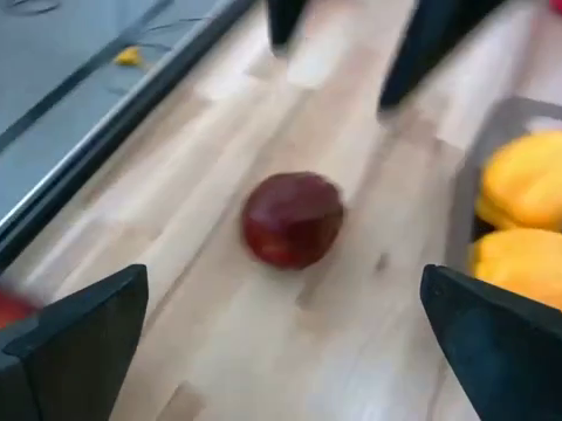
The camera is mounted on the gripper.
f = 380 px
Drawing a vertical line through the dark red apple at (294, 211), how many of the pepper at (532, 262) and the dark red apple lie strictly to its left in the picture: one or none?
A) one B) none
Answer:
B) none
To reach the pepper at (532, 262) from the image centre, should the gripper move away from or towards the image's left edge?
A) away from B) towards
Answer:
A) away from
